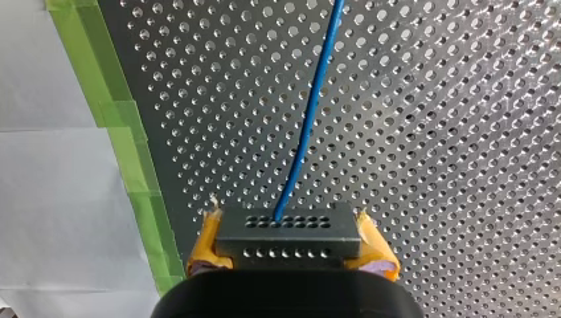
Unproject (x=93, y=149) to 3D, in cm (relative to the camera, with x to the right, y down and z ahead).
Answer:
(-21.0, -2.3, 44.4)

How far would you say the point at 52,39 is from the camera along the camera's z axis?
390 mm

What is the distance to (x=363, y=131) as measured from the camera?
406 mm

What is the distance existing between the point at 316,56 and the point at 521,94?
7.74 inches

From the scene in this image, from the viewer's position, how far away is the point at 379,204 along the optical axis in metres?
0.444

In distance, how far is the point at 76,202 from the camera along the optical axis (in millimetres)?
483

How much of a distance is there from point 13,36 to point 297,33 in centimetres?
28.0

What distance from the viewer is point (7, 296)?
601 millimetres

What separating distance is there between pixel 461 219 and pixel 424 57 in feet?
0.615

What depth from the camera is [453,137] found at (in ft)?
1.315

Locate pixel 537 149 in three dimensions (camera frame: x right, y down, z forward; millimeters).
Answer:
(255, -21, 399)

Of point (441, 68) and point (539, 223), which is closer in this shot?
point (441, 68)

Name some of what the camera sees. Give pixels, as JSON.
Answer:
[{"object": "black connector", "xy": [287, 225]}, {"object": "blue cable", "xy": [304, 126]}]

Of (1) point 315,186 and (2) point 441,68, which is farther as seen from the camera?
(1) point 315,186

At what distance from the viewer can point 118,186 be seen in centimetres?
46.3

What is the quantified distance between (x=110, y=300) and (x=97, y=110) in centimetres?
28.3

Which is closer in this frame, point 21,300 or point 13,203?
point 13,203

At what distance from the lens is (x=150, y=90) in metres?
0.405
